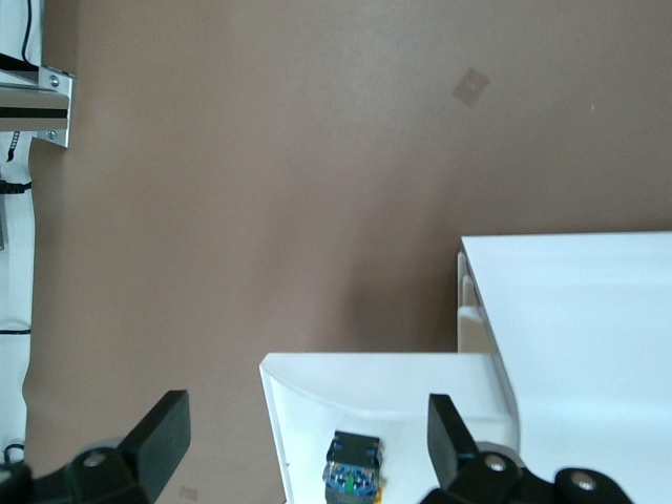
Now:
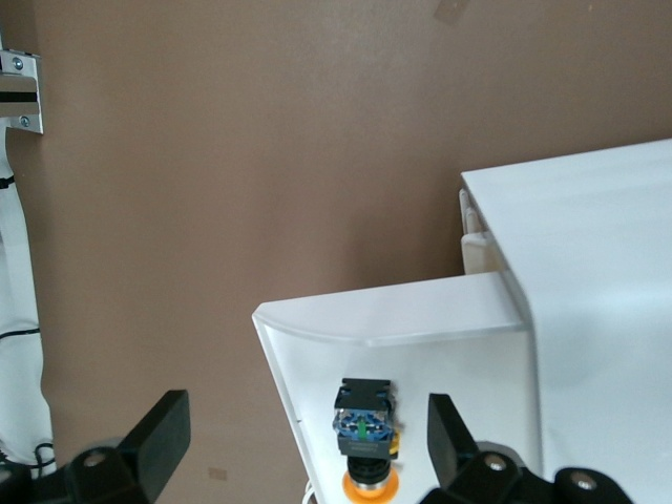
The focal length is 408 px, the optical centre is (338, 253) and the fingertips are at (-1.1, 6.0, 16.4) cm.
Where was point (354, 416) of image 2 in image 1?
[344, 470]
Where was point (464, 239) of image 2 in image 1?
[460, 312]
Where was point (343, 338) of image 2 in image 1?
[340, 402]
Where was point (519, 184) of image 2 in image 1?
[515, 261]
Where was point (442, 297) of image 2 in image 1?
[437, 374]
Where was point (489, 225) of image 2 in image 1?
[484, 303]
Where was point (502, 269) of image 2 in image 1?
[493, 352]
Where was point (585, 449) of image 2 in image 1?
out of view
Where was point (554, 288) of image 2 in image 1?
[540, 389]
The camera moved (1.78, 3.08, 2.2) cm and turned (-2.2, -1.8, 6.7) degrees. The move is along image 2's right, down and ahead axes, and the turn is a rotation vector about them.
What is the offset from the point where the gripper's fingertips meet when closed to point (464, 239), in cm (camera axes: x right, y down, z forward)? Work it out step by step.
In image 1: (460, 312)
Lens distortion: small
With the camera's turn undone = (460, 312) rotated by (2.2, 1.8, -6.7) degrees = (479, 281)
Shift in y = 281 - 239 = 42 px
Pixels from centre = 281 - 253 = 28 px
Depth = (focal length × move down - pixels from centre × move ahead) / shift = (408 × 3.08 - 28 × 2.2) / 42 = (1256.64 - 61.6) / 42 = 1195.04 / 42 = 28.5 cm
Right of the camera = (x - centre x) × depth / focal length = (464 - 338) × 28.5 / 408 = 8.8 cm
Down from the camera = (y - centre y) × depth / focal length = (239 - 253) × 28.5 / 408 = -1.0 cm
Offset = (right, down, depth) - fingertips = (8.8, -1.0, 28.5) - (-1.1, 6.0, 16.4) = (9.9, -7.0, 12.1) cm
Between the fingers? no
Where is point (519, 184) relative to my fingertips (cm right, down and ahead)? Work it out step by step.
In image 1: (515, 261)
Lens distortion: small
With the camera's turn undone = (515, 261) rotated by (2.2, 1.8, -6.7) degrees = (529, 224)
Shift in y = 224 - 184 = 40 px
Pixels from centre = 224 - 253 = -29 px
Depth = (focal length × move down - pixels from centre × move ahead) / shift = (408 × 3.08 - (-29) × 2.2) / 40 = (1256.64 - (-63.8)) / 40 = 1320.44 / 40 = 33.0 cm
Right of the camera = (x - centre x) × depth / focal length = (519 - 338) × 33.0 / 408 = 14.6 cm
Down from the camera = (y - centre y) × depth / focal length = (184 - 253) × 33.0 / 408 = -5.6 cm
Offset = (right, down, depth) - fingertips = (14.6, -5.6, 33.0) - (-1.1, 6.0, 16.4) = (15.7, -11.6, 16.6) cm
Between the fingers? no
